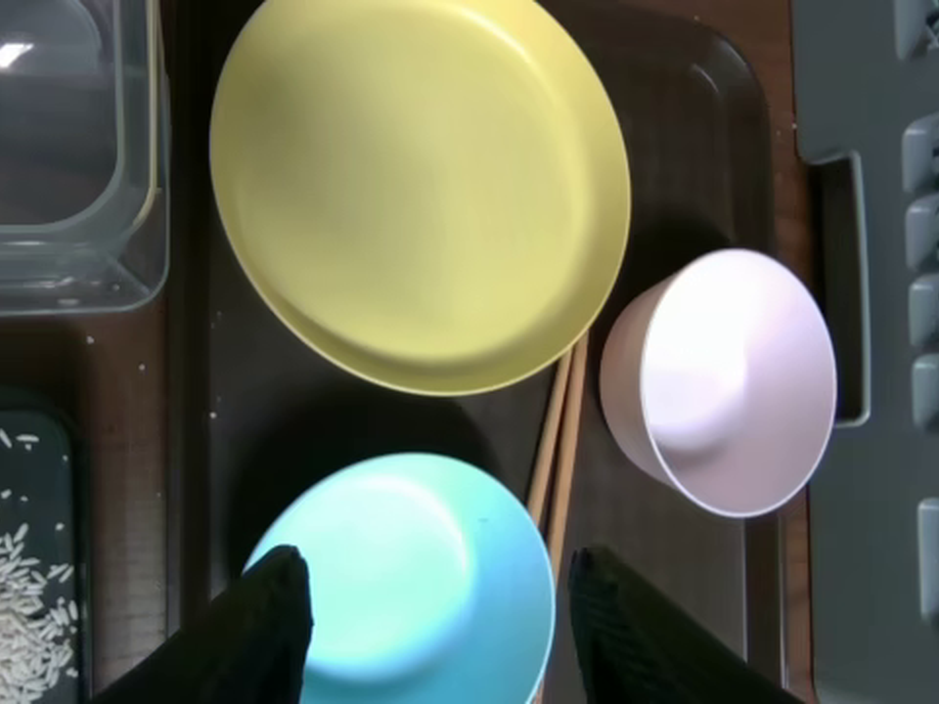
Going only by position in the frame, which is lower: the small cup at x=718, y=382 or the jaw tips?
The jaw tips are lower in the frame.
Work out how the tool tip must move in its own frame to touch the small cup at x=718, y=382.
You'd move 14.9 cm to the right, 8.8 cm down and 22.1 cm forward.
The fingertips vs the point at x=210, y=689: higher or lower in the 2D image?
In the 2D image, the fingertips appear higher than the point at x=210, y=689.
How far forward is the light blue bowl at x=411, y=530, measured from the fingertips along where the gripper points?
Looks like 13.7 cm.
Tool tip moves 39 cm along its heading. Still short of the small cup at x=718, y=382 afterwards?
no
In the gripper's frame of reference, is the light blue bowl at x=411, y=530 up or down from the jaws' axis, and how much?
Move 11.3 cm down.
